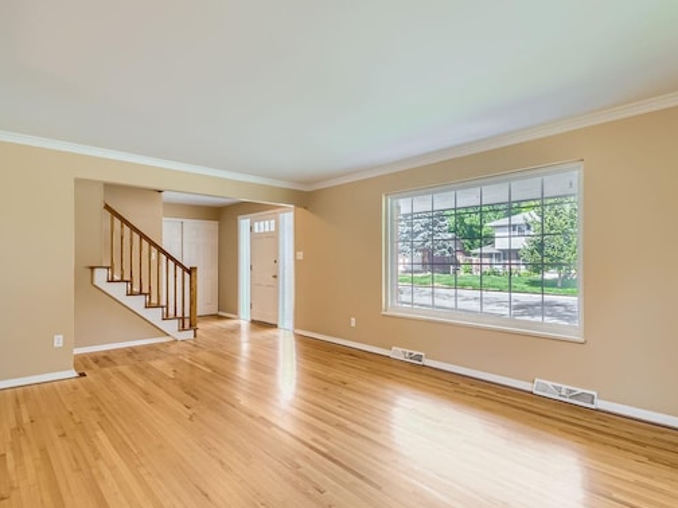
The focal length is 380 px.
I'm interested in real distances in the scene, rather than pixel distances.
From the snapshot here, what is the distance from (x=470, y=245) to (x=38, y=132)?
4.46 metres

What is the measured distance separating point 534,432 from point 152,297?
5.72m

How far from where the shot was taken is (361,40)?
2.13 m

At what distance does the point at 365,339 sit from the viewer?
5.21m

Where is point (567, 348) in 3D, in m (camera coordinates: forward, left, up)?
(3.39, -2.03, -0.85)

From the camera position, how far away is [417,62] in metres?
2.37

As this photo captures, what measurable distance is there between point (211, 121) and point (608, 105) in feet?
10.7

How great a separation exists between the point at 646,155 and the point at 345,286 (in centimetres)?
363

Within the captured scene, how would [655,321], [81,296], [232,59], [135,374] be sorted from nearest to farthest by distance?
[232,59] → [655,321] → [135,374] → [81,296]

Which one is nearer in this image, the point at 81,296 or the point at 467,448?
the point at 467,448

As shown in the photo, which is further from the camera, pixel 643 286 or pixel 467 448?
pixel 643 286

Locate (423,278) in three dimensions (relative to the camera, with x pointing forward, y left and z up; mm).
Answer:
(4682, -1032, -310)

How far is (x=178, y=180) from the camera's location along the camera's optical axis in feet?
15.6

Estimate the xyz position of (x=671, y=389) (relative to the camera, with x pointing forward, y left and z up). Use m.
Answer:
(2.86, -2.50, -1.02)

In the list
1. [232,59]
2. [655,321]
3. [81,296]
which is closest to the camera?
[232,59]

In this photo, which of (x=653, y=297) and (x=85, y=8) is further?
(x=653, y=297)

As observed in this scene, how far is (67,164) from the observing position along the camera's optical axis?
398cm

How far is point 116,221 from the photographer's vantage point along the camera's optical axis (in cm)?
560

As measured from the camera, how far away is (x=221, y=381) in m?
3.89

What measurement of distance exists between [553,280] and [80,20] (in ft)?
13.0

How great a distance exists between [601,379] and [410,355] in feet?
6.39

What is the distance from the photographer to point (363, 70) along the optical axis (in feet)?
8.09

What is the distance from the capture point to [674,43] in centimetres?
219
